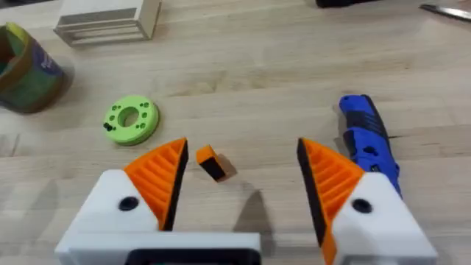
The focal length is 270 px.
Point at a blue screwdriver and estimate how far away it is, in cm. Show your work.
Location: (368, 140)
Edge pixels: (349, 152), (388, 138)
Size in pixels = sqrt((388 - 349)^2 + (152 - 138)^2) = 41 px
Actual size ≈ 5.1 cm
Distance from the camera = focal length * actual size / size in pixels = 270 * 5.1 / 41 = 33.6 cm
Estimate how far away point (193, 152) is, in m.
0.418
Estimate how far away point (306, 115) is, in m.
0.412
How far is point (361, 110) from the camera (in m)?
0.364
